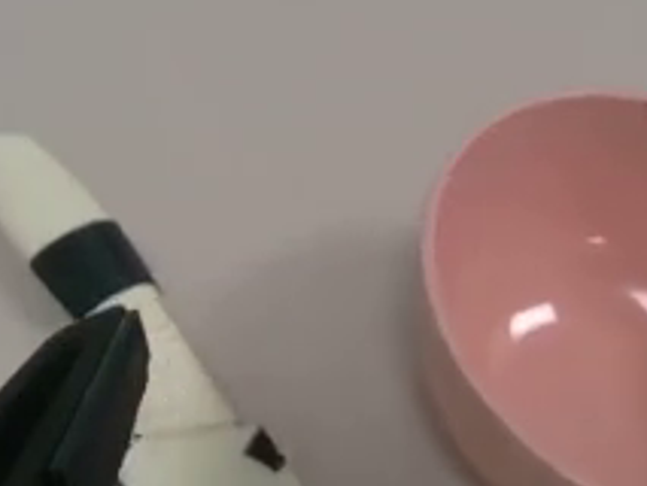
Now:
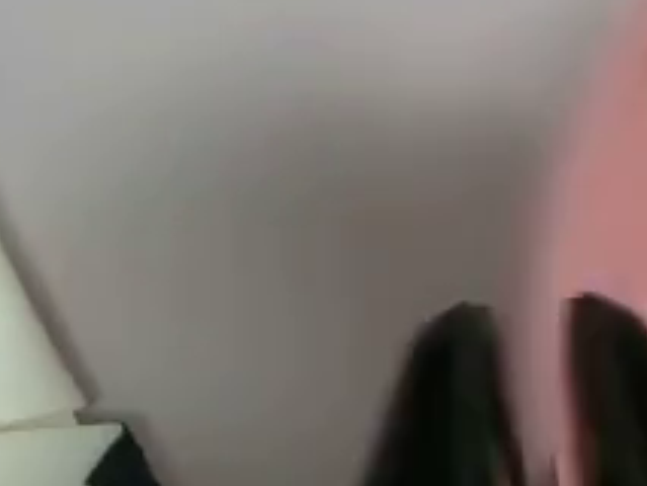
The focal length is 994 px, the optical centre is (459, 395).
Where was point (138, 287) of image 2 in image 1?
[255, 368]
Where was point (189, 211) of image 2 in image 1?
[277, 329]
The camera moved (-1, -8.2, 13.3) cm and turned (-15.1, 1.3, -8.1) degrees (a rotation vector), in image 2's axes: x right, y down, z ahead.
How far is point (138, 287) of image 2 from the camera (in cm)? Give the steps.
Same point in image 1: (255, 368)
Lens distortion: small
With the camera's turn undone = (255, 368) rotated by (15.1, -1.3, 8.1) degrees = (246, 65)
Parallax in y = 65 - 287 = -222 px
Pixels from centre = 65 - 395 = -330 px
Depth = (focal length · move down - pixels from centre · move ahead) / parallax = (994 · (-8.2) - (-330) · 13.3) / (-222) = (-8150.8 - (-4389)) / (-222) = -3761.8 / (-222) = 16.9 cm
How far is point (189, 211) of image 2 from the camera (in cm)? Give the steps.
Same point in image 1: (277, 329)
Lens distortion: small
With the camera's turn undone = (277, 329) rotated by (15.1, -1.3, 8.1) degrees = (273, 26)
Parallax in y = 26 - 211 = -185 px
Pixels from centre = 26 - 395 = -369 px
Depth = (focal length · move down - pixels from centre · move ahead) / parallax = (994 · (-8.2) - (-369) · 13.3) / (-185) = (-8150.8 - (-4907.7)) / (-185) = -3243.1 / (-185) = 17.5 cm
